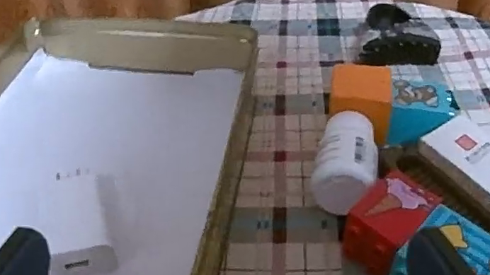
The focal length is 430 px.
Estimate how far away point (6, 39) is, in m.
0.306
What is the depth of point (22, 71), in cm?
33.0
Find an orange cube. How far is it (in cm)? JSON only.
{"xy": [362, 89], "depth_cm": 25.2}
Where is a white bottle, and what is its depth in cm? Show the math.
Pixel: (346, 160)
Opposite edges: (316, 156), (378, 170)
Size in the image = sqrt((378 - 316)**2 + (170 - 156)**2) = 64 px
Actual size ~ 3.3 cm
Distance from the camera = focal length * actual size / size in the image = 430 * 3.3 / 64 = 22.2 cm
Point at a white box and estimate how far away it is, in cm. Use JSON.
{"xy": [469, 156], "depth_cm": 21.3}
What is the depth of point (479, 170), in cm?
20.4
